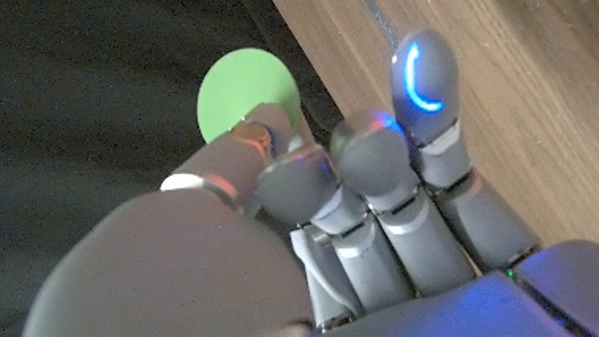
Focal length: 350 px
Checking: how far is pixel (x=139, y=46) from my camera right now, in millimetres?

It's about 669 mm away.

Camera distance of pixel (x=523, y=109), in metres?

The camera is 0.256 m from pixel (x=523, y=109).

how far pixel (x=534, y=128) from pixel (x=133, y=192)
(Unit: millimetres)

It's about 572 mm.

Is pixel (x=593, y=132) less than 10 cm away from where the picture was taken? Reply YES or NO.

NO.

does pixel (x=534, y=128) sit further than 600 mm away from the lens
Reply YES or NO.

NO.

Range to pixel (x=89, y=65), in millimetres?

Close to 660 mm.

